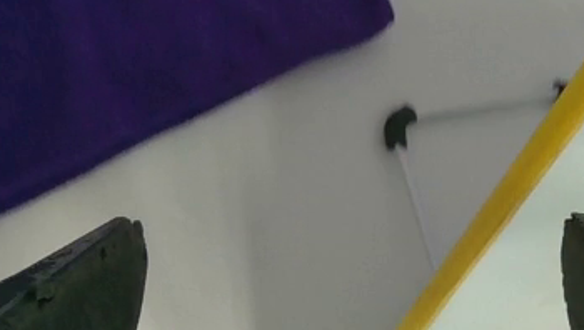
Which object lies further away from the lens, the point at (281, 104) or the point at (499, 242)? the point at (281, 104)
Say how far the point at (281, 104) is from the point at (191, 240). 0.075m
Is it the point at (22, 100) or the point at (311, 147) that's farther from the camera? the point at (311, 147)
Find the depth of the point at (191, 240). 0.293m
